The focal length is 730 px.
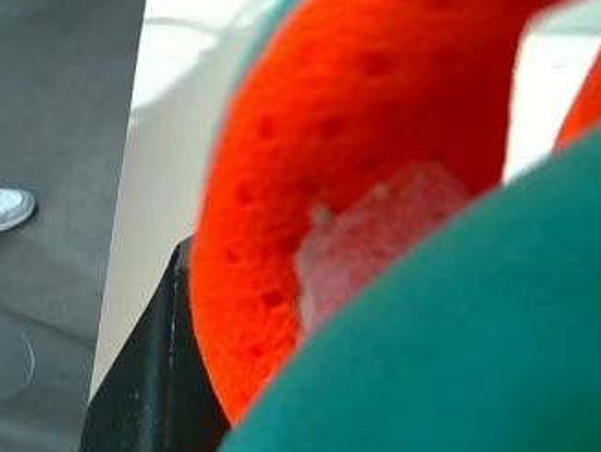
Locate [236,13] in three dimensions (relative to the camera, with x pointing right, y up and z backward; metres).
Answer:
(-0.039, 0.129, -0.431)

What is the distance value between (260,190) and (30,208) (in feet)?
4.066

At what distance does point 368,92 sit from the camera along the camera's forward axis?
0.060m

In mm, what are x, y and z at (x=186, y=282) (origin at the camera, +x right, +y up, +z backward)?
(-11, -6, -71)

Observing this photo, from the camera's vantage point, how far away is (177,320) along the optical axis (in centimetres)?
6.8

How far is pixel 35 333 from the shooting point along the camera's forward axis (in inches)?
16.25

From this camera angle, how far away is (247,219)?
0.206 feet

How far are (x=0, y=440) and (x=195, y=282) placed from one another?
0.369 meters

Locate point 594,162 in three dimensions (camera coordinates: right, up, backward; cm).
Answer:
(2.2, 0.5, -5.8)

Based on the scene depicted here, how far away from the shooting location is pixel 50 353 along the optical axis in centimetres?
41.4

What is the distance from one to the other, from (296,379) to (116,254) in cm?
31.1

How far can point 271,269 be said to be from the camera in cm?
6.5

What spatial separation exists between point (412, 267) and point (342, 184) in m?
0.010

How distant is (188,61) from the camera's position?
40.6 centimetres

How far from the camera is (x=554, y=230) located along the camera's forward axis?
0.190 ft

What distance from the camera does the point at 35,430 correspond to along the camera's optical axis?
396 mm
